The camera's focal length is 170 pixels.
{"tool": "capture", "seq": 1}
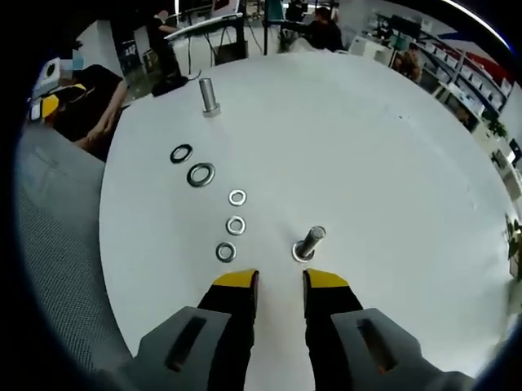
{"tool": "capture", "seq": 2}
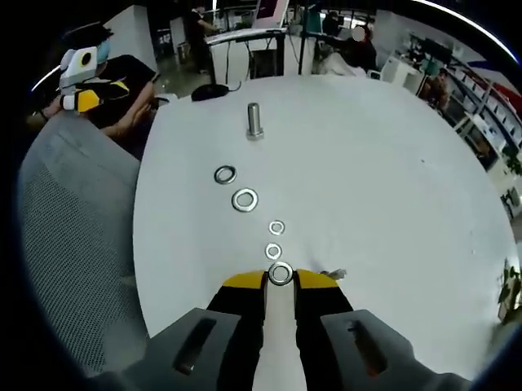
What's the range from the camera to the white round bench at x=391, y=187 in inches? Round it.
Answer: The camera is 10 in from the white round bench at x=391, y=187.
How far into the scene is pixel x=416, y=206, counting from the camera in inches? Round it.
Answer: I'd estimate 9 in.
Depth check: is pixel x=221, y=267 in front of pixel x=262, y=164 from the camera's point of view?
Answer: Yes
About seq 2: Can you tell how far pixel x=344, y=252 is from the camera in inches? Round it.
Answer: Around 8 in.
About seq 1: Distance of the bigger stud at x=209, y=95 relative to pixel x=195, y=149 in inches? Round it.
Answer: Looks like 4 in.
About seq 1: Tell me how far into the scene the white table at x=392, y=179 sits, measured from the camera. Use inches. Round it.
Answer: 8 in, roughly.
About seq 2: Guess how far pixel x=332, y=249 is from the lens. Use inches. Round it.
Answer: Close to 8 in.
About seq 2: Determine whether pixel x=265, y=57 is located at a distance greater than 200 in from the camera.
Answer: No
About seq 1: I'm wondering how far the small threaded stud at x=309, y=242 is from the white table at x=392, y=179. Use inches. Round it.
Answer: About 7 in.
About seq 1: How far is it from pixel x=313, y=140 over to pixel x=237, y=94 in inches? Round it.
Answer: My estimate is 8 in.
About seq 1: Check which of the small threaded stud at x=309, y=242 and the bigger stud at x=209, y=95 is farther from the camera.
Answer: That would be the bigger stud.
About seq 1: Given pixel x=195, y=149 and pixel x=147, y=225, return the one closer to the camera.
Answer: pixel x=147, y=225
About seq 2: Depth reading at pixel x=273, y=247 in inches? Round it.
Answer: Pixel x=273, y=247 sits about 8 in away.
